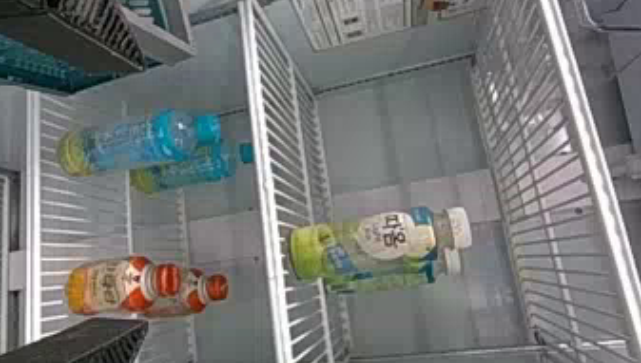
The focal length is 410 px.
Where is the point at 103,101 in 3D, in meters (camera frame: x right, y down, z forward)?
(-0.334, -0.123, 0.616)

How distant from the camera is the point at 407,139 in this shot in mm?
730

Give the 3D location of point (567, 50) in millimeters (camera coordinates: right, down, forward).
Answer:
(210, -112, 365)

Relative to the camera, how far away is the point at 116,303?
46.1cm

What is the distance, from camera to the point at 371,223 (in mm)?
417

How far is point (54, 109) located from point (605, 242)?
608 mm

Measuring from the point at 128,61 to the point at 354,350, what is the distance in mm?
637

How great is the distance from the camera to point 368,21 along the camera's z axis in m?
0.564

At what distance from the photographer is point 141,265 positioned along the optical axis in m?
0.477

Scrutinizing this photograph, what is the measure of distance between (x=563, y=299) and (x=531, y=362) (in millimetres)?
144

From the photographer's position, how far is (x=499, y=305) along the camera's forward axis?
0.650 metres

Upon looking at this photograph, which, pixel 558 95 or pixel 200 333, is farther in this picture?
pixel 200 333

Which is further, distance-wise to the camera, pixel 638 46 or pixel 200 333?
pixel 200 333

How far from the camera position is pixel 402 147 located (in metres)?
0.730

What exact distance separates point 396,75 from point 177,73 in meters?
0.366

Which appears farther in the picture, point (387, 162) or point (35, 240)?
point (387, 162)

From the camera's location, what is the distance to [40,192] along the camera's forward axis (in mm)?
467

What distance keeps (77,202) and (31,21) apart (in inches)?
18.97

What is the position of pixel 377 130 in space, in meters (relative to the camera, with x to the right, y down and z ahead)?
(0.099, -0.091, 0.743)

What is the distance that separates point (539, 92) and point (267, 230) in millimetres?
309

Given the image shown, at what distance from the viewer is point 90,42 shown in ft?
0.435
